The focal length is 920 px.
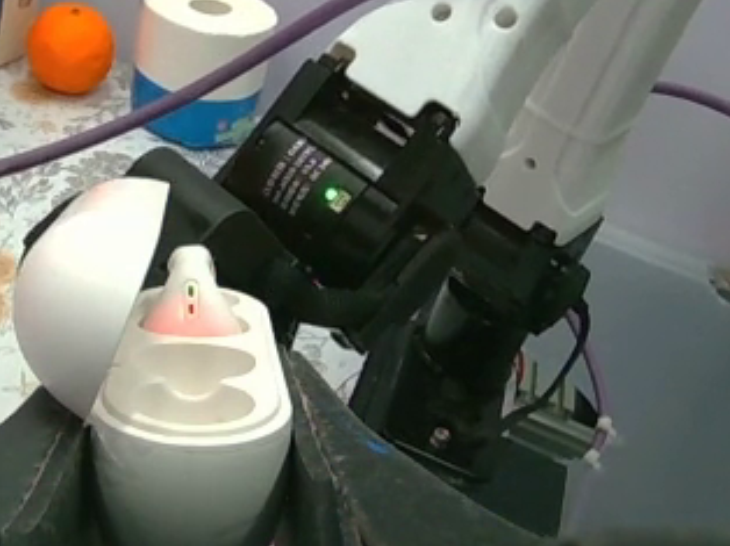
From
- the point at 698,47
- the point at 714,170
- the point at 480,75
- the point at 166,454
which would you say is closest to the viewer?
the point at 166,454

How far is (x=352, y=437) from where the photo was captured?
103 millimetres

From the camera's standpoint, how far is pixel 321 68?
325 mm

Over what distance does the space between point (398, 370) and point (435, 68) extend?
0.32m

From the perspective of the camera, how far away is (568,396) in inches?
25.51

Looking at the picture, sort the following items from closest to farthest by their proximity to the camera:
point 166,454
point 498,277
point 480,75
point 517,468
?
point 166,454, point 480,75, point 498,277, point 517,468

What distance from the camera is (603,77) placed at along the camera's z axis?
1.532 feet

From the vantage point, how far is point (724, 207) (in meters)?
0.85

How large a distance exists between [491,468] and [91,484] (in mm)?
493

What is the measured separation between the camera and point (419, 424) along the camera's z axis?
58.0 cm

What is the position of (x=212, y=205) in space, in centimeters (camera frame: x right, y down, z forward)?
(-4.2, -1.9, 25.1)

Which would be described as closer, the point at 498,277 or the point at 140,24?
the point at 498,277

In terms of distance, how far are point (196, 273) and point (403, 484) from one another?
0.162 ft

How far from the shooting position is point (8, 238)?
0.59 metres

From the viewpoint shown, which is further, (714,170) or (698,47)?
(714,170)

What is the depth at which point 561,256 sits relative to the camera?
21.22 inches

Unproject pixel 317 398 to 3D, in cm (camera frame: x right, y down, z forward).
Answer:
(-0.6, 1.6, 11.8)

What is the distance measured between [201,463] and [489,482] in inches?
19.19

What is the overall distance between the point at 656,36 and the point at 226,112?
0.38 meters

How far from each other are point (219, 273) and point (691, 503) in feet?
1.50

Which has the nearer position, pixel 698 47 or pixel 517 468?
pixel 517 468

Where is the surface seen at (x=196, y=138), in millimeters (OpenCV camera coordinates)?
(-140, -113, 749)

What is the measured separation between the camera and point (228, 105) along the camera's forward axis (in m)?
0.74
